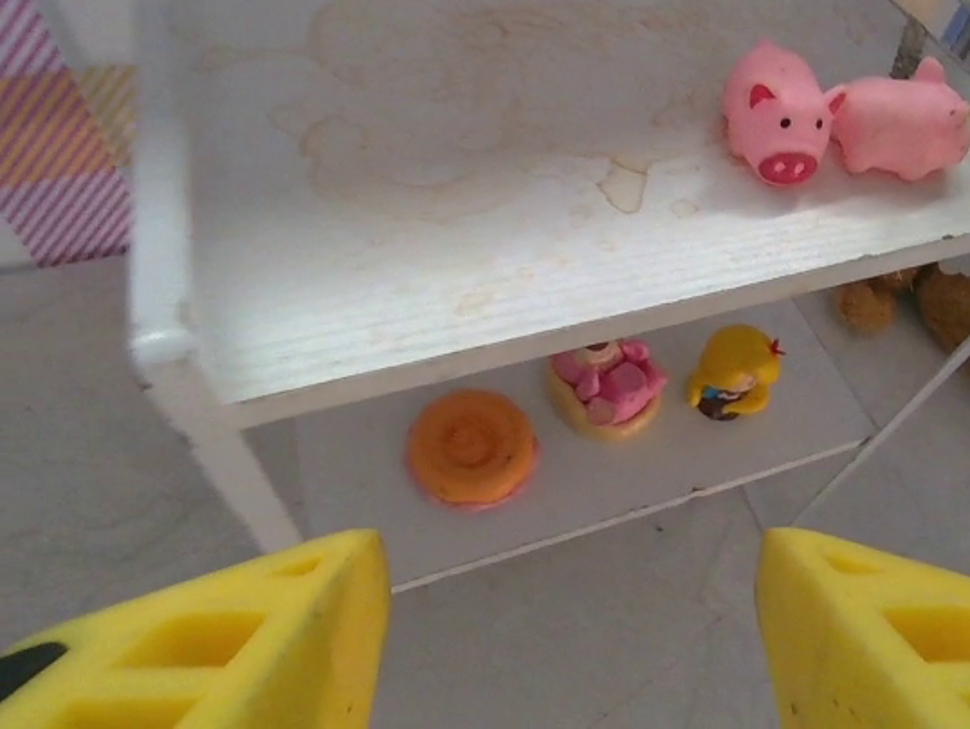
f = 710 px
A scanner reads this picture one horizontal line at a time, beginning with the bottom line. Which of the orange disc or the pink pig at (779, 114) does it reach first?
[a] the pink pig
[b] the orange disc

b

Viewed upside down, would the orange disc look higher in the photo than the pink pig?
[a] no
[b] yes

b

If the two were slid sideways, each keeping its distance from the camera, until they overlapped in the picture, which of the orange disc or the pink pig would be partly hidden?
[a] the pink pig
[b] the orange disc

b

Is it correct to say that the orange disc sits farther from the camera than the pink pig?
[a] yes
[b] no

a

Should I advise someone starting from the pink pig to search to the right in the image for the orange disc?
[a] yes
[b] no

b

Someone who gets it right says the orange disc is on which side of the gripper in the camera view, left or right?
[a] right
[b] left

b

